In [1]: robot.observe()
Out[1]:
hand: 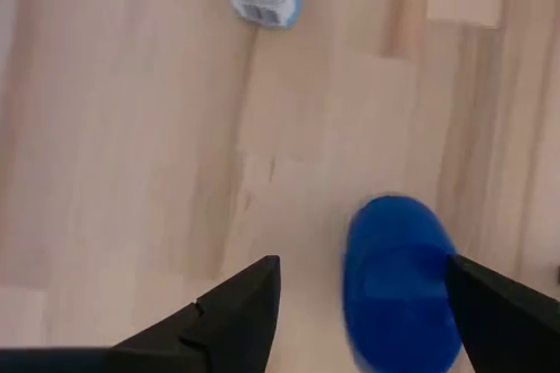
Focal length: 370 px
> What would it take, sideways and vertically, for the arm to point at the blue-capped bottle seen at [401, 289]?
right by 0.012 m, down by 0.011 m
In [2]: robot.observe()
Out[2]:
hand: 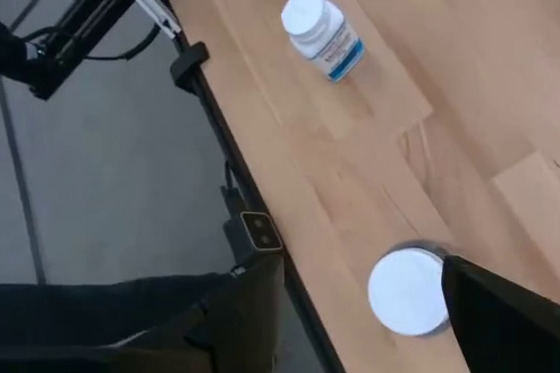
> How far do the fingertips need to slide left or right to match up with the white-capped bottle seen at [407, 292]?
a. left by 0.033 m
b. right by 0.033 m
b. right by 0.033 m
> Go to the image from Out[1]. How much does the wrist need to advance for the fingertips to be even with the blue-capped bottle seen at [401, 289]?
0.006 m
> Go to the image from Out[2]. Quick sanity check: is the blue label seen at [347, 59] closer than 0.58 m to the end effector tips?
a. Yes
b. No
a. Yes
